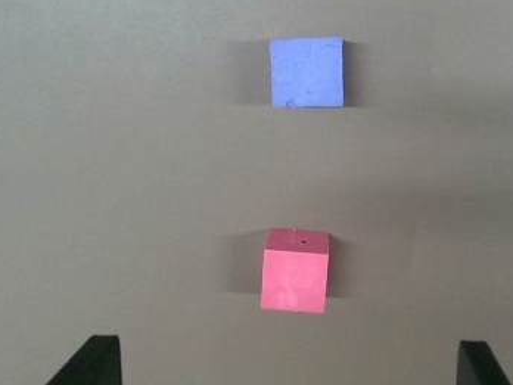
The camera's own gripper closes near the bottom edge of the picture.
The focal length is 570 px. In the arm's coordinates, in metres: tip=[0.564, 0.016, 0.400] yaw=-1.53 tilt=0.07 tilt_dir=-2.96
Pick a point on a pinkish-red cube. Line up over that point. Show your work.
Pinkish-red cube: pixel (295, 273)
Going straight down, the gripper lands at: (311, 156)
Offset right in the picture: about -0.016 m
Offset up in the picture: about -0.100 m
Picture right, in the arm's axes = (cos(yaw), sin(yaw)) = (cos(-1.53), sin(-1.53)) = (0.041, -0.999)
Picture up, in the arm's axes = (-sin(yaw), cos(yaw)) = (0.999, 0.041)
Move = offset right * picture right + offset up * picture up = -0.016 * (0.041, -0.999) + (-0.100) * (0.999, 0.041) = (-0.101, 0.012) m
Target = tip + move = (0.564, 0.016) + (-0.101, 0.012) = (0.463, 0.028) m
Length of the move = sqrt((-0.101)^2 + 0.012^2) = 0.102 m
Lined up before the move (within 0.02 m)? 0.102 >= 0.02, so no
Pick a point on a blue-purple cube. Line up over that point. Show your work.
Blue-purple cube: pixel (308, 74)
Going straight down, the gripper lands at: (311, 156)
Offset right in the picture: about 0.000 m
Offset up in the picture: about 0.081 m
Picture right, in the arm's axes = (cos(yaw), sin(yaw)) = (cos(-1.53), sin(-1.53)) = (0.041, -0.999)
Picture up, in the arm's axes = (-sin(yaw), cos(yaw)) = (0.999, 0.041)
Move = offset right * picture right + offset up * picture up = 0.000 * (0.041, -0.999) + 0.081 * (0.999, 0.041) = (0.081, 0.003) m
Target = tip + move = (0.564, 0.016) + (0.081, 0.003) = (0.645, 0.019) m
Length of the move = sqrt(0.081^2 + 0.003^2) = 0.081 m
Lined up before the move (within 0.02 m)? 0.081 >= 0.02, so no
